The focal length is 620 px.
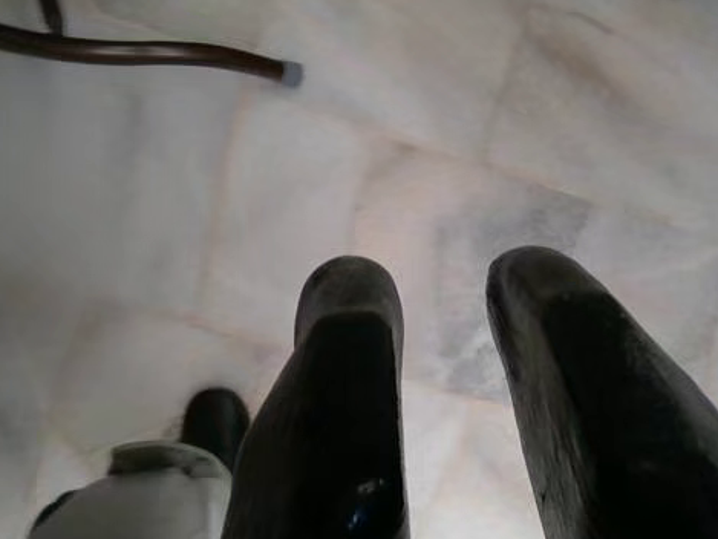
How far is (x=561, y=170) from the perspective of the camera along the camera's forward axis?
27.18 inches

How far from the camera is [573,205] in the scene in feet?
2.260

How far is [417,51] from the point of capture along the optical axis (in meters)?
0.688

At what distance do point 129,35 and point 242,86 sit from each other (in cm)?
13.1

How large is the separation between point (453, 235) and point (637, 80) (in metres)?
0.292

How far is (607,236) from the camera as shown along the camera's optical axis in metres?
0.689

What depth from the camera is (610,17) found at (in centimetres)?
71.1

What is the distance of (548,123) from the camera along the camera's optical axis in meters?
0.693

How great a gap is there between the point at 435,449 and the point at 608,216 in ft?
1.077

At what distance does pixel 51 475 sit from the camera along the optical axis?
0.631 meters

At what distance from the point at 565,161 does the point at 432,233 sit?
17.7 cm

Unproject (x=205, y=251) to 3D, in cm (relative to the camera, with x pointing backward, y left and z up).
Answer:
(-65.6, 16.2, 1.8)

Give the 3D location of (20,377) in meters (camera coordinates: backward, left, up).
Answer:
(-0.637, 0.347, -0.111)

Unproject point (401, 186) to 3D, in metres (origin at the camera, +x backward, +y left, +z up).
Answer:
(-0.677, -0.048, 0.092)

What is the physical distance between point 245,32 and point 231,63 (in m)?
0.093

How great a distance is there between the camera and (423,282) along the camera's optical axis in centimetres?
67.2

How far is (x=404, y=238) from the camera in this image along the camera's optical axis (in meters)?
0.673

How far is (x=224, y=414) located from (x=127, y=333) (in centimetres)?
13.6
